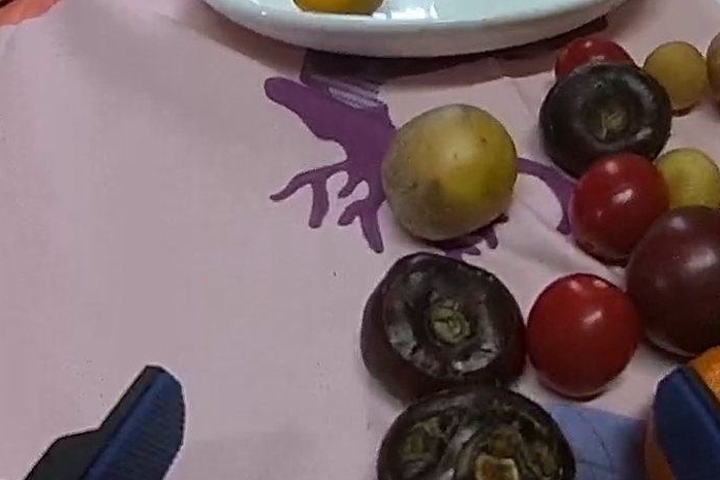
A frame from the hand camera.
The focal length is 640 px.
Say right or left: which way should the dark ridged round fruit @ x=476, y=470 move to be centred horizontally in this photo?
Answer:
left
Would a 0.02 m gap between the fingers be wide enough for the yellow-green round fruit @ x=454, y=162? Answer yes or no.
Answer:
no
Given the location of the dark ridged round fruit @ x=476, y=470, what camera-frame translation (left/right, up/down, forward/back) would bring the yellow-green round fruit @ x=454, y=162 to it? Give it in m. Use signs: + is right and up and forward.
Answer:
[0.002, -0.067, -0.053]
